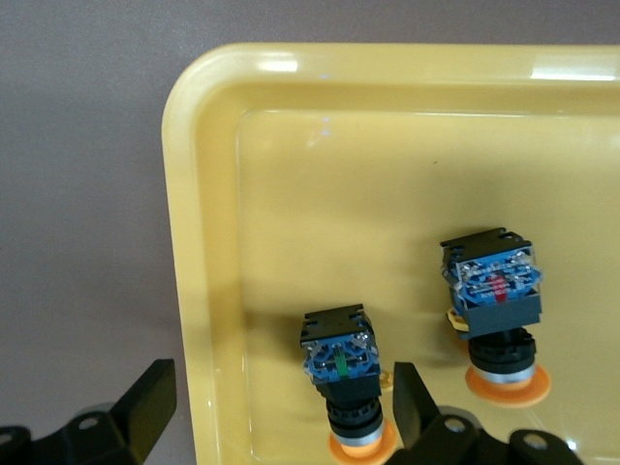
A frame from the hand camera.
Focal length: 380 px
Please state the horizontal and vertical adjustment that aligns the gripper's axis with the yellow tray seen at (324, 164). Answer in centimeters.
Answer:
In the gripper frame, pointing the fingers straight at the yellow tray seen at (324, 164) calls for a shift of 1.7cm to the right and 9.1cm up.
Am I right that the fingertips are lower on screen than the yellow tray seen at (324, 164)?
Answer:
Yes.
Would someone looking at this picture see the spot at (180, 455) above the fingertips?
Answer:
No.
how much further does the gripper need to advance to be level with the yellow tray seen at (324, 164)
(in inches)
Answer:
Along the tool axis, the yellow tray seen at (324, 164) sits beyond the tool tip by 1.1in.
